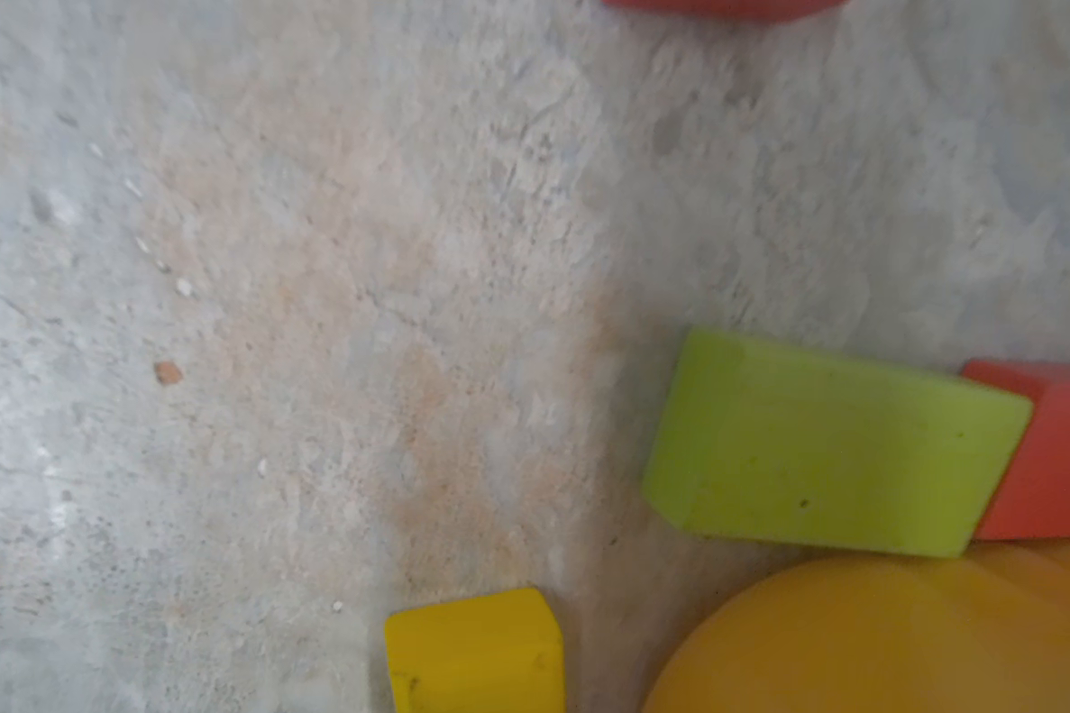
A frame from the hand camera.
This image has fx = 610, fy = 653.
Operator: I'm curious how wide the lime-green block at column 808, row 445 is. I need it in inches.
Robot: 1.2 in wide.
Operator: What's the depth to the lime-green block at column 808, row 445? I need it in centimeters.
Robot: 10.0 cm or so.
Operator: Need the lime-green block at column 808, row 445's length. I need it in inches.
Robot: Looks like 2.5 in.
